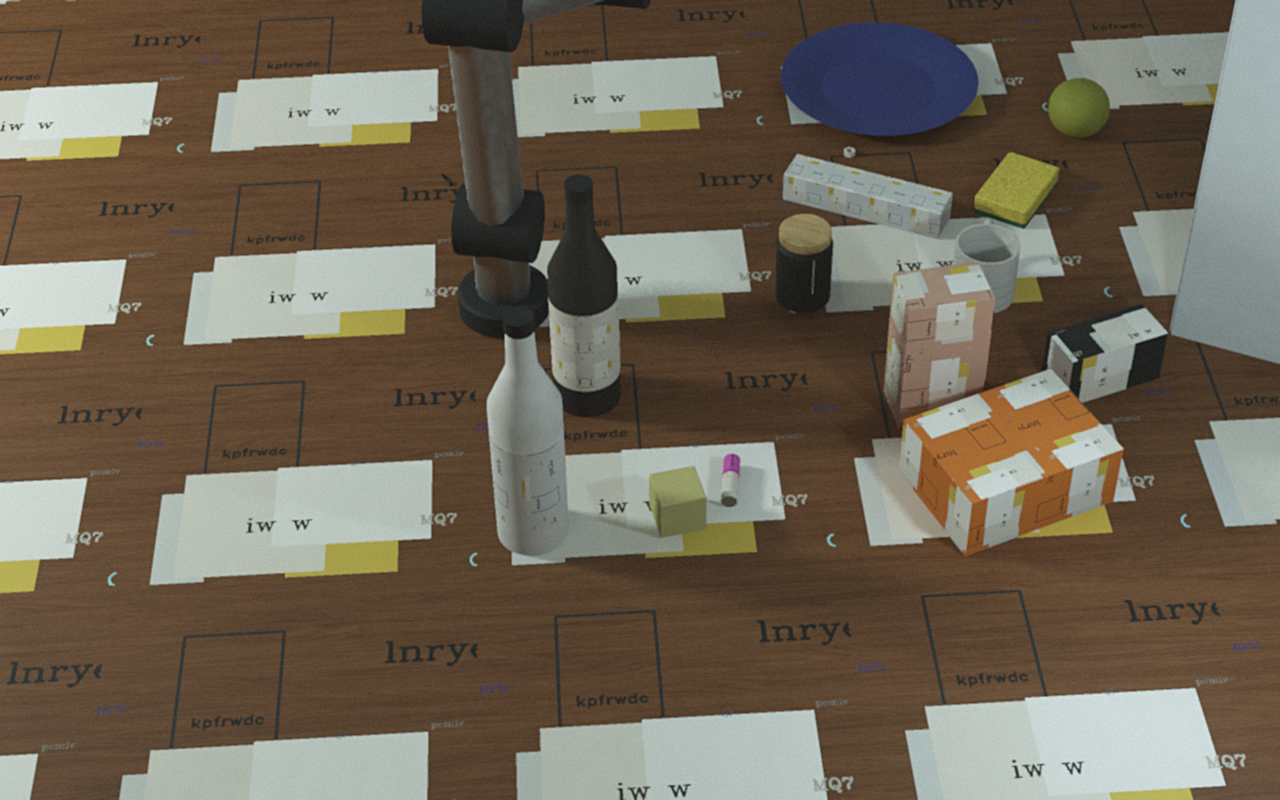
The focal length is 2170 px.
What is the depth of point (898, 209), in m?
2.66
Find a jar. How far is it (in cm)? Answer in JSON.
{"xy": [804, 263], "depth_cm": 250.8}
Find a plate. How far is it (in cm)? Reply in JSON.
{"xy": [879, 78], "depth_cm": 291.0}
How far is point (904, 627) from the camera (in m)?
2.21
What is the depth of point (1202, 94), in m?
2.88
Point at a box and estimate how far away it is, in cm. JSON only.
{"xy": [1009, 461], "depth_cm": 226.8}
